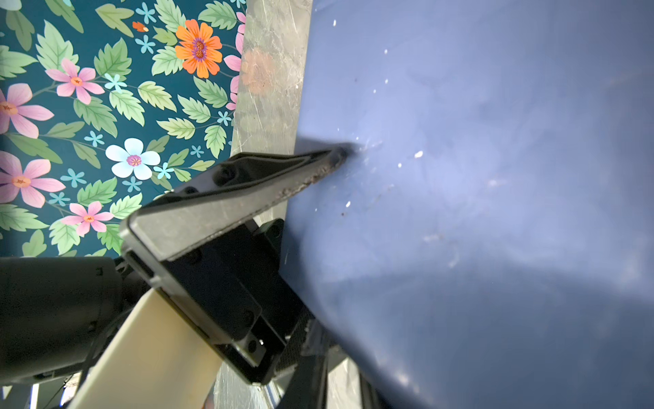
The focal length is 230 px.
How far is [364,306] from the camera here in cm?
7.0

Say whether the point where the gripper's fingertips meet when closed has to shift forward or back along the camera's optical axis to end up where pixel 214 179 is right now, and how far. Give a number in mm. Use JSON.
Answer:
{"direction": "forward", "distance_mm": 18}

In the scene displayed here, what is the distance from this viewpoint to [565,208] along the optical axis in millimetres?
40

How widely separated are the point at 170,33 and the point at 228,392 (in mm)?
713

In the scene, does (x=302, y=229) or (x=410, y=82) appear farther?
(x=302, y=229)

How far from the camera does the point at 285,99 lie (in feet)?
1.028

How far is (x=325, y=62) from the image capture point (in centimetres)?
10.0

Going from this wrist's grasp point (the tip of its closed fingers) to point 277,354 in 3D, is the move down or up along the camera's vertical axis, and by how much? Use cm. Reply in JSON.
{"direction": "down", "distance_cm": 3.4}

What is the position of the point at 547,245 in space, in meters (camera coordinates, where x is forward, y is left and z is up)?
(0.042, -0.037, -0.008)

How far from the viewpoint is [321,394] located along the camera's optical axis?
0.064m

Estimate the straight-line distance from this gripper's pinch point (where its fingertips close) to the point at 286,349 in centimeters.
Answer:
4.8

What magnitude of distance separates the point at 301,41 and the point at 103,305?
0.971 feet

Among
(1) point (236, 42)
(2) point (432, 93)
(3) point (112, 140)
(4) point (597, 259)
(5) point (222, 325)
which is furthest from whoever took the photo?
(1) point (236, 42)

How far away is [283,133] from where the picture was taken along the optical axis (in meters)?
0.315

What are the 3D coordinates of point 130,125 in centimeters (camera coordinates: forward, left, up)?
(49.5, 46.3, 14.7)

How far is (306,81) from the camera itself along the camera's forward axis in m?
0.111

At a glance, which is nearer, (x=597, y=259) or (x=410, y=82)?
(x=597, y=259)

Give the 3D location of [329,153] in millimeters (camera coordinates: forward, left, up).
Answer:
(86, 5, 16)

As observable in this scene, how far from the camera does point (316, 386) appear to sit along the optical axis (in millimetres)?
64

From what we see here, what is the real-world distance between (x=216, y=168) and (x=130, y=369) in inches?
3.21

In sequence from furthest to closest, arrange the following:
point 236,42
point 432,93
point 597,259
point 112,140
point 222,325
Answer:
point 236,42, point 112,140, point 222,325, point 432,93, point 597,259

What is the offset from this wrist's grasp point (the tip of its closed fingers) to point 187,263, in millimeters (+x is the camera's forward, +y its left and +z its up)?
(6, 68, 23)

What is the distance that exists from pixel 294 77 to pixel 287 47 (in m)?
0.053

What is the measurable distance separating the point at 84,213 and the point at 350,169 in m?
0.704

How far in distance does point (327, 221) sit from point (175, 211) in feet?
0.191

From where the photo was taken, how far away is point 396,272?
6.4 centimetres

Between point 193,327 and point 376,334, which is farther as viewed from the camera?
point 193,327
